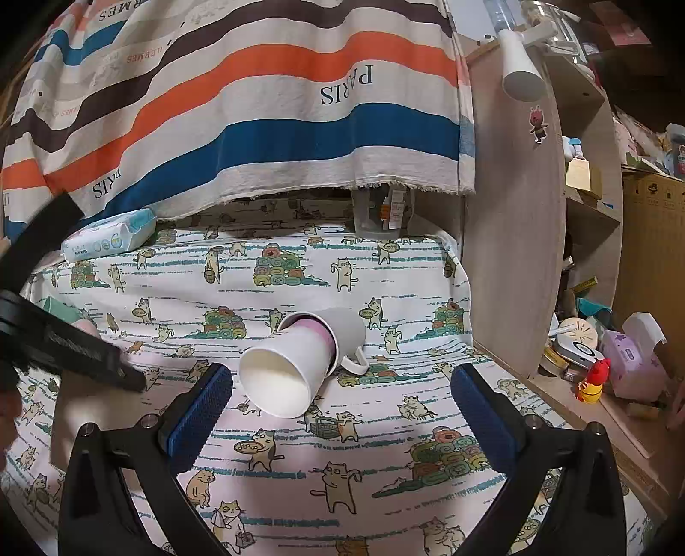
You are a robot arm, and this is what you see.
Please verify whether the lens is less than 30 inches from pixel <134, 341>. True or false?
true

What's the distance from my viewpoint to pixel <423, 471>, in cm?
16.8

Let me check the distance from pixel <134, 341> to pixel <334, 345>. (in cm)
34.5

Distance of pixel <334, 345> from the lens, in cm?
29.1

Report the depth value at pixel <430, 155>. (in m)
0.319

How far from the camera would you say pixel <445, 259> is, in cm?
43.1

